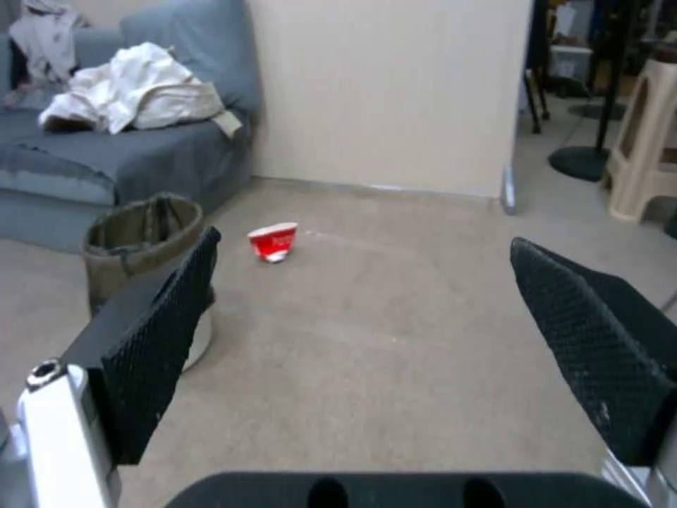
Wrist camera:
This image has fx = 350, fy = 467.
**What does the red cup measure lengthwise? Round it.**
Roughly 14 centimeters.

**Report the depth value at the red cup. Round it.**
Roughly 112 centimeters.

**Could you estimate how far the trash can is from the camera? Round it.**
Roughly 64 centimeters.

